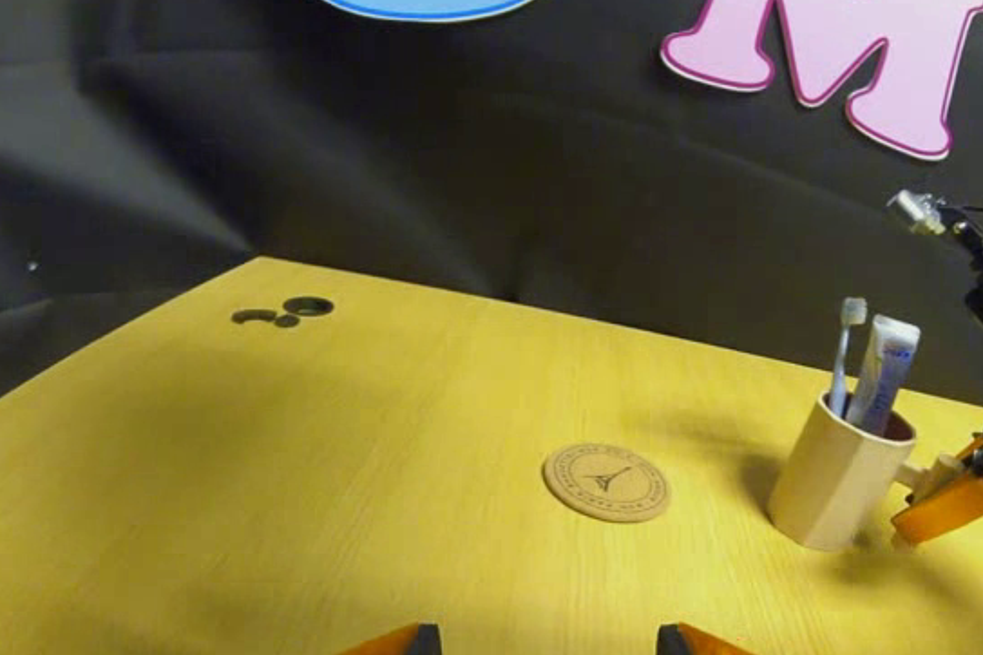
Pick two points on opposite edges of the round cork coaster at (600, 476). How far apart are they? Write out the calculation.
Real size ~ 9.6 cm
Opposite edges: (541, 469), (669, 495)
Size in pixels = sqrt((669 - 541)**2 + (495 - 469)**2) = 131 px
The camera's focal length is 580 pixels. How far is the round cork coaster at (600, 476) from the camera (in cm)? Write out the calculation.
Distance = focal length * real size / size in pixels = 580 * 9.6 / 131 = 42.5 cm
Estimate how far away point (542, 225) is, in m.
0.61
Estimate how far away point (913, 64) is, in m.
0.46
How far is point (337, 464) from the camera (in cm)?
35.2
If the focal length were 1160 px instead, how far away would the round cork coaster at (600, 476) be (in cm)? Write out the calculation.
Distance = focal length * real size / size in pixels = 1160 * 9.6 / 131 = 85.0 cm
